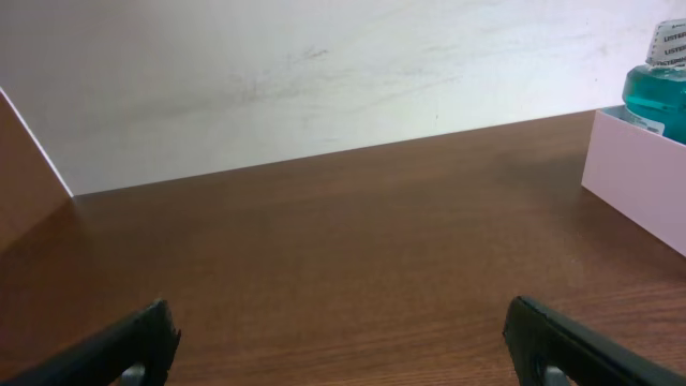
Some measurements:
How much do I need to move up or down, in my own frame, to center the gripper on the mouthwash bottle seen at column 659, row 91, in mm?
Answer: 18 mm up
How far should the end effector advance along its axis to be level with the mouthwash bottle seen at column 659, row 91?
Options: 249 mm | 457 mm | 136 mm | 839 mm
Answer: 249 mm
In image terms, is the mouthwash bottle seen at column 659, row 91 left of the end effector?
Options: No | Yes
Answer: No
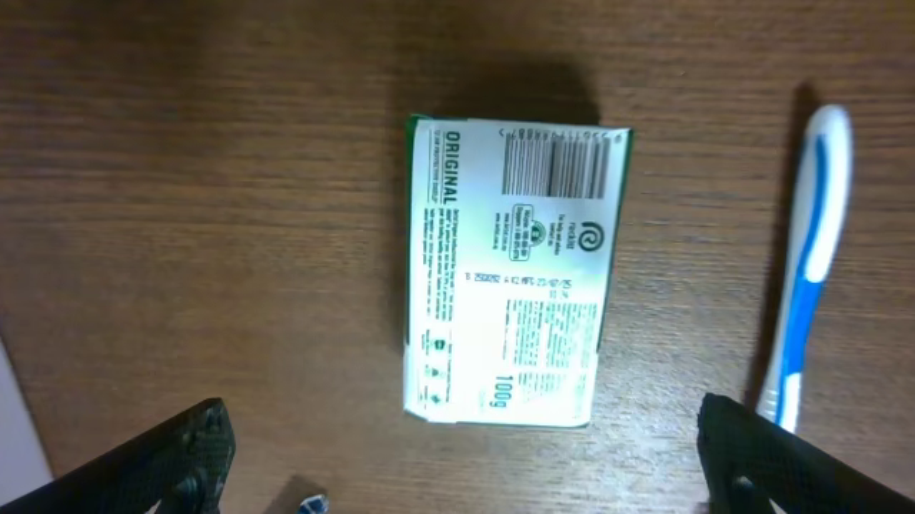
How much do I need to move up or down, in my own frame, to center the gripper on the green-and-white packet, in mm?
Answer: 16 mm up
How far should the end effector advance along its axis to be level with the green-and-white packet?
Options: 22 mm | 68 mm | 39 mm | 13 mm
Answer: 39 mm
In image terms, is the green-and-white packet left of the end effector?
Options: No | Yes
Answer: No
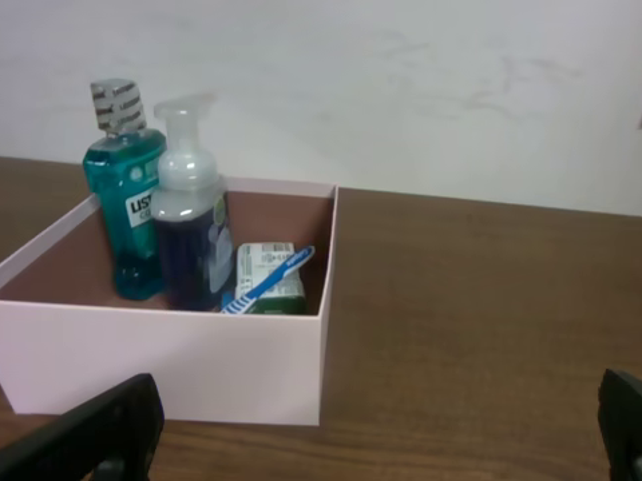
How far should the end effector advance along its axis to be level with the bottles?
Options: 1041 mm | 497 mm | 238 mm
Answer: 238 mm
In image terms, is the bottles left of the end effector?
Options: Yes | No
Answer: Yes
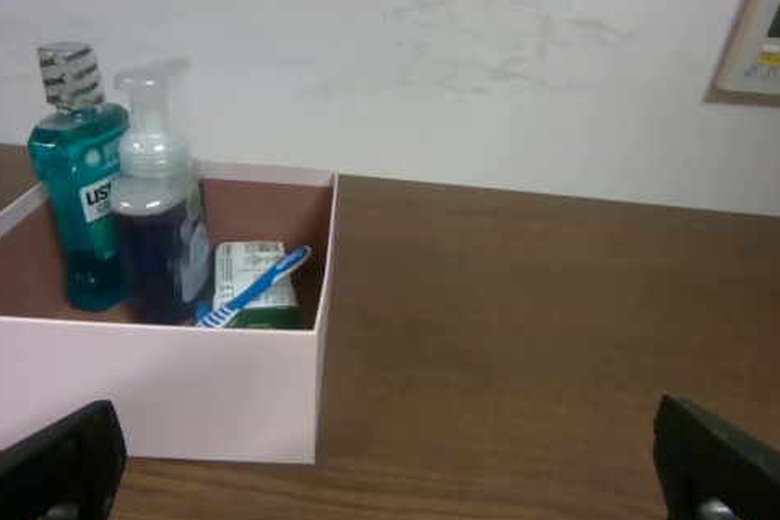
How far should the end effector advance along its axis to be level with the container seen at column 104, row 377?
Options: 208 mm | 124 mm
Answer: 124 mm
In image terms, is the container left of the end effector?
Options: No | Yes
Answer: Yes
